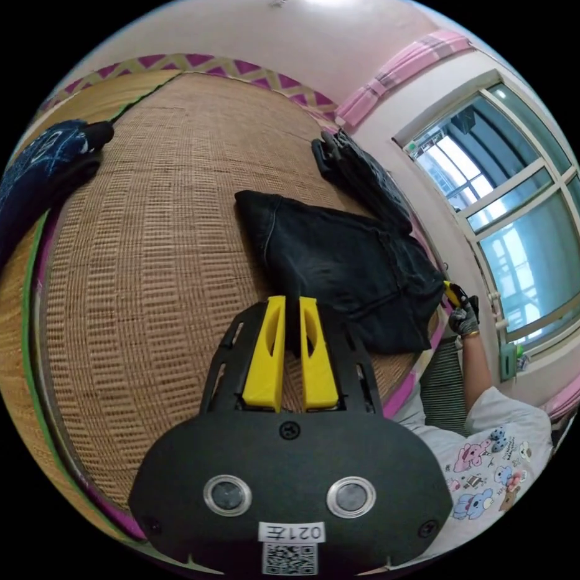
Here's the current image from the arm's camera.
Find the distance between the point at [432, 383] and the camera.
roughly 94.4 centimeters
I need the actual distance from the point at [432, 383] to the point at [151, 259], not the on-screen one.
roughly 164.1 centimeters
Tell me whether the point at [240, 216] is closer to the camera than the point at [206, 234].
no
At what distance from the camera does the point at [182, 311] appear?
roughly 14.0 centimeters
